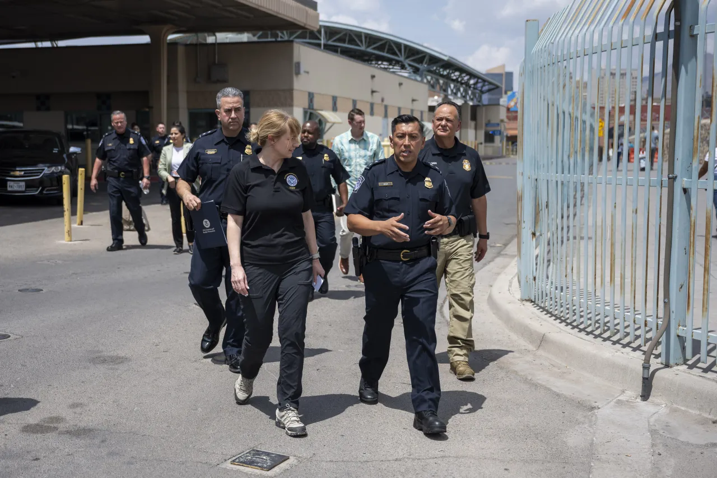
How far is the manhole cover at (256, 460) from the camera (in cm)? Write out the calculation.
Edges: (230, 463), (288, 456)
Actual size ≈ 31.0 cm
Size in pixels = √((288 - 230)² + (463 - 456)²) = 58 px
Focal length ≈ 820 px
Depth = focal length × actual size / size in pixels = 820 × 31.0 / 58 = 438.3 cm
